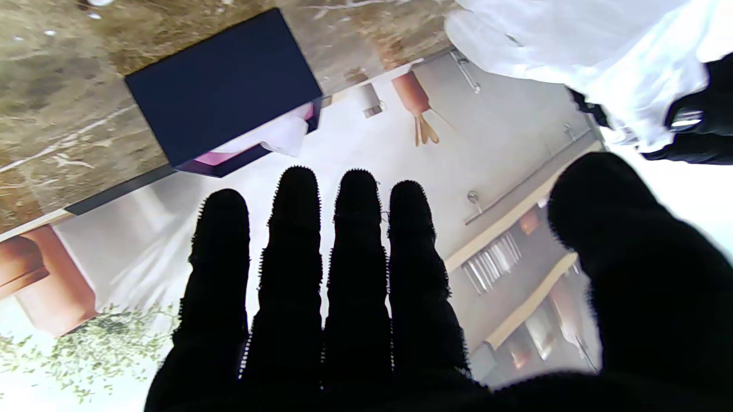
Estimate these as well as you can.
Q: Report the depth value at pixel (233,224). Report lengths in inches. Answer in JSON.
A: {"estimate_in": 3.9}
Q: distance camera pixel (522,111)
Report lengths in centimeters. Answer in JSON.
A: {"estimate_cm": 83.9}
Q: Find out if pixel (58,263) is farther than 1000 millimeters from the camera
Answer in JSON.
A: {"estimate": false}
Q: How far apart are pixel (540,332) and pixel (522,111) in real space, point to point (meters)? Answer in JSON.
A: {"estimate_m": 0.574}
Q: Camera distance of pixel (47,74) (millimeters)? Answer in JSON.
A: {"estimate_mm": 186}
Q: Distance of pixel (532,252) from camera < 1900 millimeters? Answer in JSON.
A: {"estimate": true}
